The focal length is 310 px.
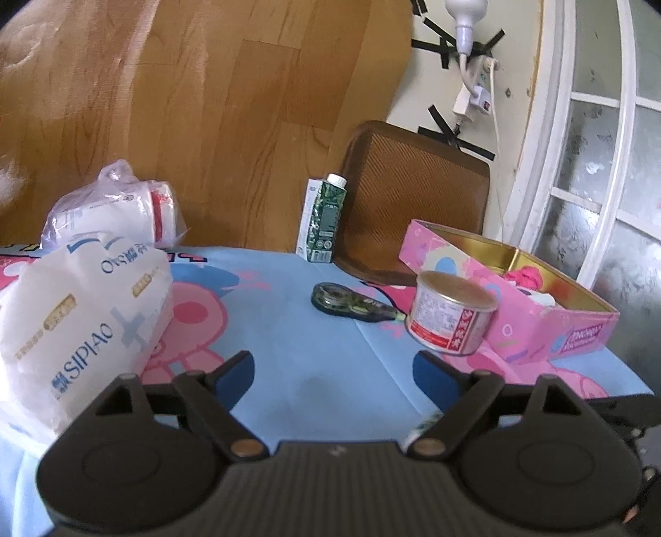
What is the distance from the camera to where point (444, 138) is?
52.3 centimetres

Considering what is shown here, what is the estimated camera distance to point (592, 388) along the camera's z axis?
25.2 cm

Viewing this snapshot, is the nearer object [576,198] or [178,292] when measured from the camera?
[178,292]

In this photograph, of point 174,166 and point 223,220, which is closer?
point 174,166

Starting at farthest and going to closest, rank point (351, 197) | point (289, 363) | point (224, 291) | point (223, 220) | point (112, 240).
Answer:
1. point (351, 197)
2. point (223, 220)
3. point (224, 291)
4. point (289, 363)
5. point (112, 240)

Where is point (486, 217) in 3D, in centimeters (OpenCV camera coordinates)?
(35.3, -16.0, 66.4)

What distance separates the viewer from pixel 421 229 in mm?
458

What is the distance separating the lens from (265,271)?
35.3 cm

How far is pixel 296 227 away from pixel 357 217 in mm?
103

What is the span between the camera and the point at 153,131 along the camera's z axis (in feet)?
1.118

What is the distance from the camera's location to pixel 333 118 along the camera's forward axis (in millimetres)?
432

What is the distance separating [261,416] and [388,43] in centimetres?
53.0

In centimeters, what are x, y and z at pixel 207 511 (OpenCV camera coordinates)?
(-2.3, 3.9, 3.9)

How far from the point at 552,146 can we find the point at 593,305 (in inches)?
16.65

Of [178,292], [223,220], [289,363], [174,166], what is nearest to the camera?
[289,363]

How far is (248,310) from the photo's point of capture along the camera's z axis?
26.4cm

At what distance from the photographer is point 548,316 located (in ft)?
0.843

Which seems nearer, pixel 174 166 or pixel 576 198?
pixel 174 166

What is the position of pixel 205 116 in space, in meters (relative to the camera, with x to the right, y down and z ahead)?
(-0.188, -0.238, 0.361)

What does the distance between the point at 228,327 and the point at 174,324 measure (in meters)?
0.044

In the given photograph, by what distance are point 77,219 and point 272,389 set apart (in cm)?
28.5

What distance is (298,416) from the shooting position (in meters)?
0.168

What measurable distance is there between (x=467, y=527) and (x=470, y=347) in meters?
0.256
